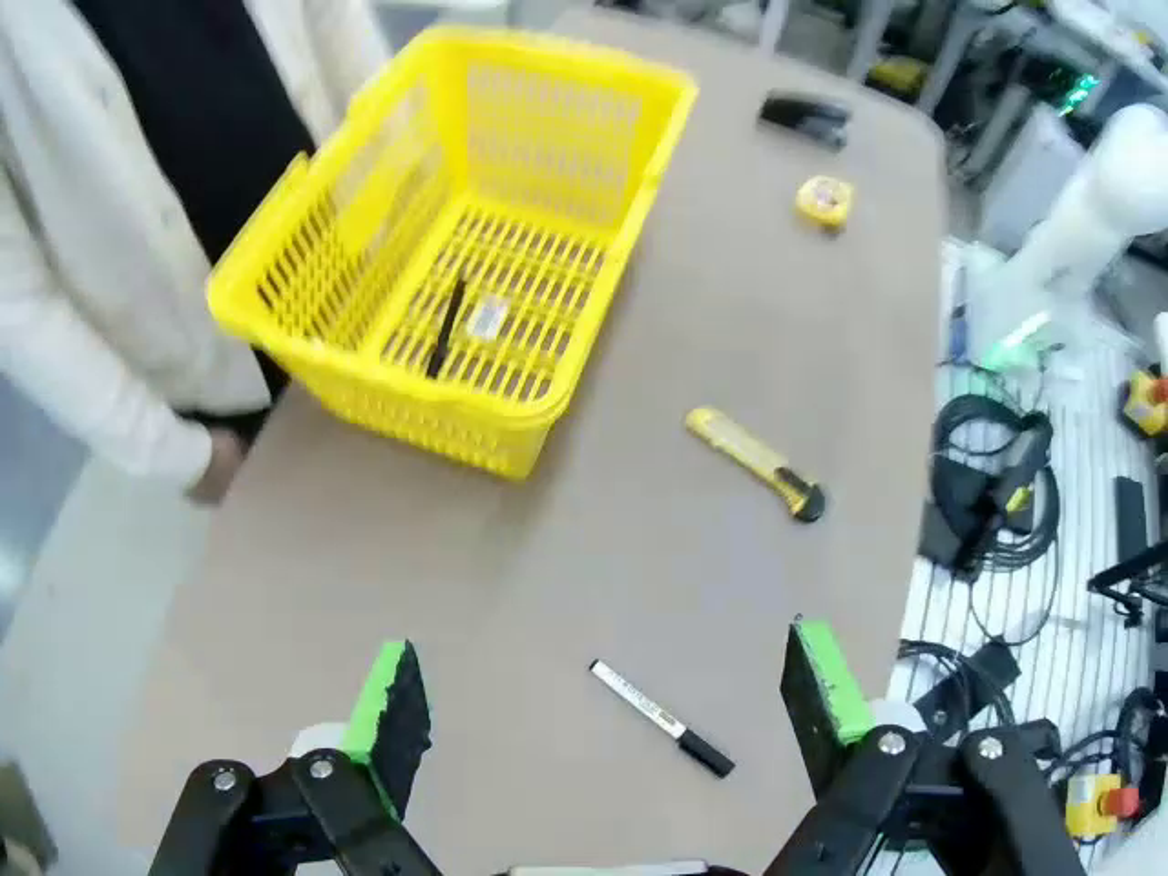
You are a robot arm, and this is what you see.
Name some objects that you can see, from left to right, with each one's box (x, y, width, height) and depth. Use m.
yellow plastic basket: [208, 27, 489, 451], 0.629 m
black pen: [425, 277, 40, 103], 0.586 m
white marker with black cap: [589, 661, 146, 116], 0.461 m
yellow utility knife: [686, 407, 141, 115], 0.547 m
black stapler: [759, 91, 91, 60], 0.736 m
yellow tape measure: [796, 175, 58, 57], 0.683 m

